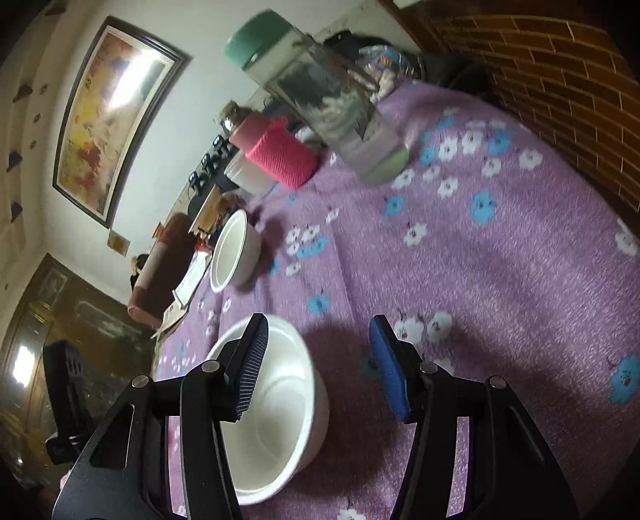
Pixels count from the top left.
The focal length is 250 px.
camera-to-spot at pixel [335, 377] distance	166 millimetres
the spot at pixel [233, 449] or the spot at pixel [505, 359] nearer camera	The spot at pixel [505, 359]
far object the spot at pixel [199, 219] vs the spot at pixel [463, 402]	The spot at pixel [199, 219]
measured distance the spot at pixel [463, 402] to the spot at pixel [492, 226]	116 millimetres
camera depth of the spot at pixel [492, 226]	129 millimetres
